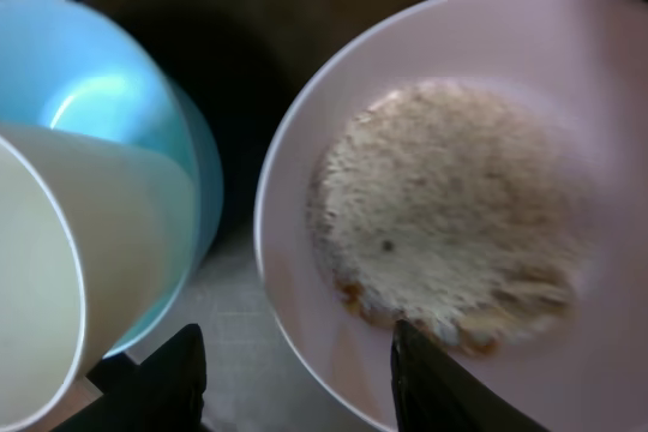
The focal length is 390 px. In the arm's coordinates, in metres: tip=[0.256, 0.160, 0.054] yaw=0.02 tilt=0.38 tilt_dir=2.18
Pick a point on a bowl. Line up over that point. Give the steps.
Bowl: pixel (543, 65)
Going straight down, the gripper lands at: (323, 289)
Offset right in the picture ≈ 0.071 m
Offset up in the picture ≈ 0.080 m
Picture right, in the arm's axes = (cos(yaw), sin(yaw)) = (cos(0.02), sin(0.02)) = (1.000, 0.020)
Picture up, in the arm's axes = (-sin(yaw), cos(yaw)) = (-0.020, 1.000)
Move = offset right · picture right + offset up · picture up = 0.071 · (1.000, 0.020) + 0.080 · (-0.020, 1.000) = (0.069, 0.081) m
New position = tip + move = (0.256, 0.160) + (0.069, 0.081) = (0.325, 0.241) m
Length of the move = √(0.069² + 0.081²) = 0.106 m
Lined up already (within 0.02 m)? 0.106 ≥ 0.02, so no
